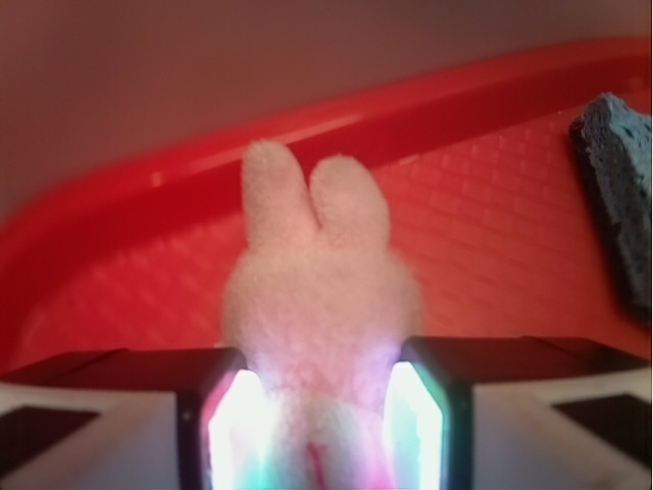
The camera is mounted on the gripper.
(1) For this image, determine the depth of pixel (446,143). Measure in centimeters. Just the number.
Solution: 10.7
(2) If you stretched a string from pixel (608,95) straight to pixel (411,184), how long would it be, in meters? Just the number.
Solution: 0.065
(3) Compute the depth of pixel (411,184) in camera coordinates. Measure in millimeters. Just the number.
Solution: 102
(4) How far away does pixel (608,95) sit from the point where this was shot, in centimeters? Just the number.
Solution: 9.0
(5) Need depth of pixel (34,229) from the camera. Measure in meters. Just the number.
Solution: 0.085
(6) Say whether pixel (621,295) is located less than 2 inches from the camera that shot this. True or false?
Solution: false
